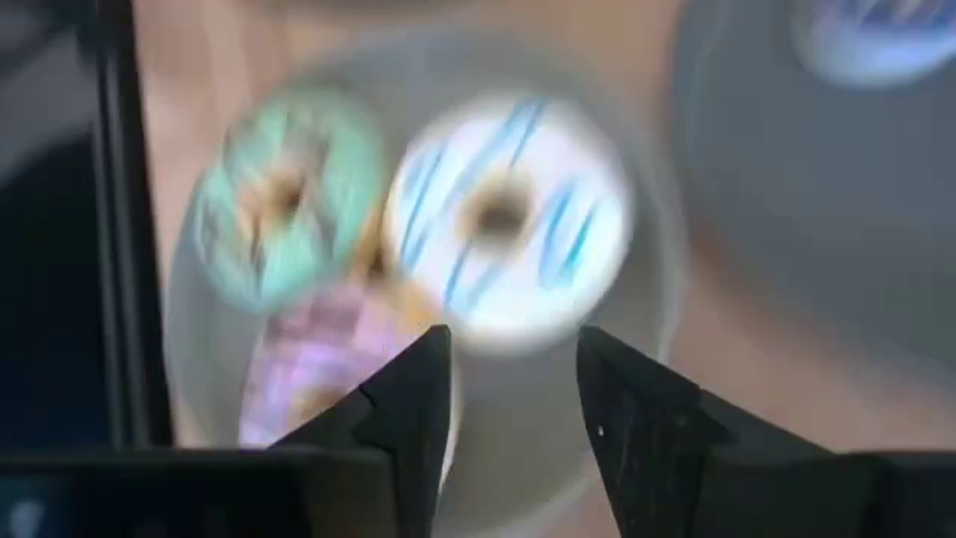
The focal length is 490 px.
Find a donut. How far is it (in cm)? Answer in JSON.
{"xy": [510, 217], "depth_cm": 15.0}
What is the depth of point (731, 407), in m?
0.066
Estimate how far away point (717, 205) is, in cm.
16.3
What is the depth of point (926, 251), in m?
0.146
